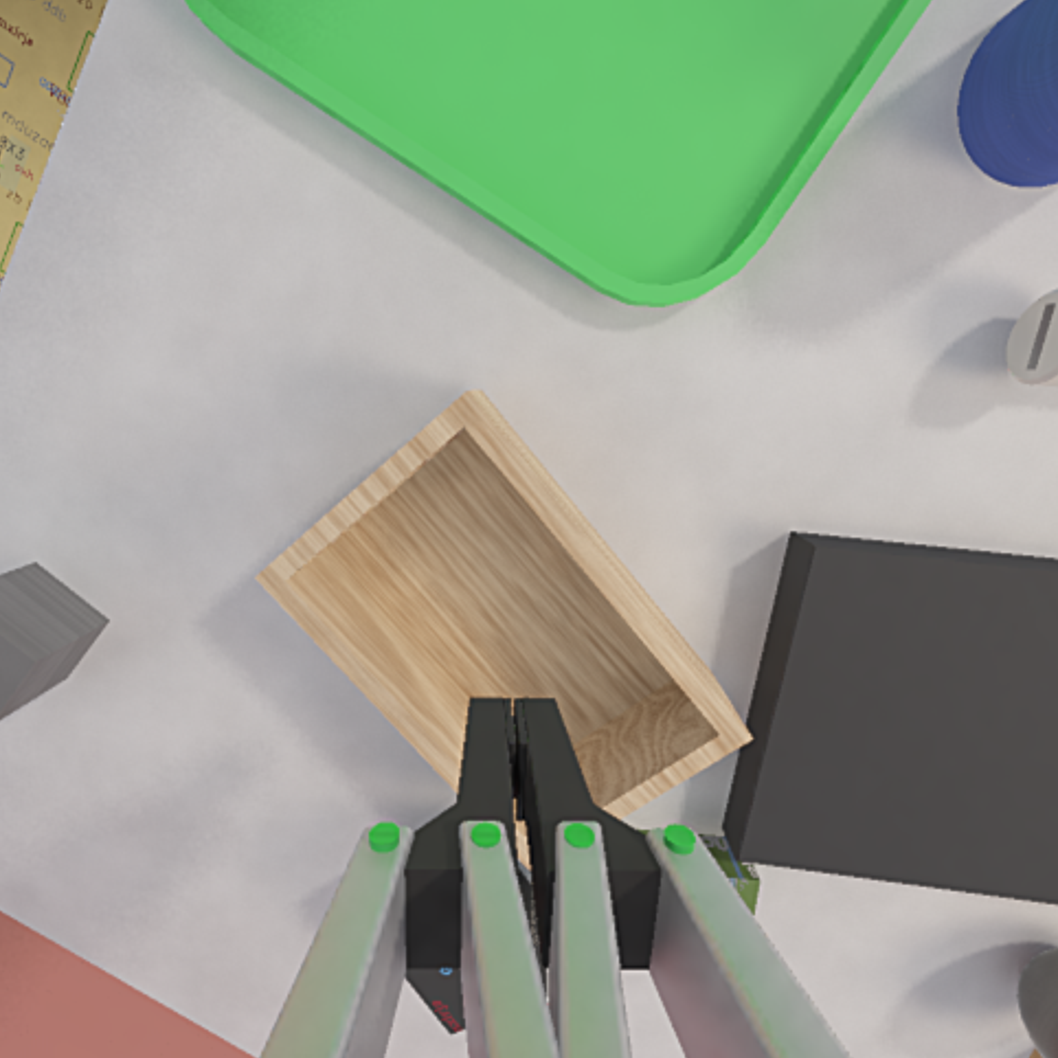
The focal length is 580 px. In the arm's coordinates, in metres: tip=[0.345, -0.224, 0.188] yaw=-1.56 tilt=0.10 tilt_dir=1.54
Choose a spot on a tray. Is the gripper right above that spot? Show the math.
Tray: pixel (501, 613)
Spot straight below the gripper: (521, 576)
Offset right in the picture ≈ -0.008 m
Offset up in the picture ≈ -0.017 m
Picture right, in the arm's axes = (cos(yaw), sin(yaw)) = (cos(-1.56), sin(-1.56)) = (0.011, -1.000)
Picture up, in the arm's axes = (-sin(yaw), cos(yaw)) = (1.000, 0.011)
Move = offset right × picture right + offset up × picture up = -0.008 × (0.011, -1.000) + (-0.017) × (1.000, 0.011) = (-0.017, 0.008) m
New position = tip + move = (0.345, -0.224) + (-0.017, 0.008) = (0.328, -0.216) m
Length of the move = √((-0.017)² + 0.008²) = 0.019 m
Lined up (within 0.02 m)? 0.019 < 0.02, so yes
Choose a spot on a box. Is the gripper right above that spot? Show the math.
Box: pixel (925, 721)
Spot straight below the gripper: (521, 576)
Offset right in the picture ≈ 0.157 m
Offset up in the picture ≈ -0.044 m
Picture right, in the arm's axes = (cos(yaw), sin(yaw)) = (cos(-1.56), sin(-1.56)) = (0.011, -1.000)
Picture up, in the arm's axes = (-sin(yaw), cos(yaw)) = (1.000, 0.011)
Move = offset right × picture right + offset up × picture up = 0.157 × (0.011, -1.000) + (-0.044) × (1.000, 0.011) = (-0.042, -0.157) m
New position = tip + move = (0.345, -0.224) + (-0.042, -0.157) = (0.303, -0.381) m
Length of the move = √((-0.042)² + (-0.157)²) = 0.163 m
Lined up (within 0.02 m)? 0.163 ≥ 0.02, so no
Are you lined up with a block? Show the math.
Block: pixel (5, 642)
Spot straight below the gripper: (521, 576)
Offset right in the picture ≈ -0.198 m
Offset up in the picture ≈ -0.024 m
Picture right, in the arm's axes = (cos(yaw), sin(yaw)) = (cos(-1.56), sin(-1.56)) = (0.011, -1.000)
Picture up, in the arm's axes = (-sin(yaw), cos(yaw)) = (1.000, 0.011)
Move = offset right × picture right + offset up × picture up = -0.198 × (0.011, -1.000) + (-0.024) × (1.000, 0.011) = (-0.026, 0.198) m
New position = tip + move = (0.345, -0.224) + (-0.026, 0.198) = (0.319, -0.026) m
Length of the move = √((-0.026)² + 0.198²) = 0.200 m
Lined up (within 0.02 m)? 0.200 ≥ 0.02, so no
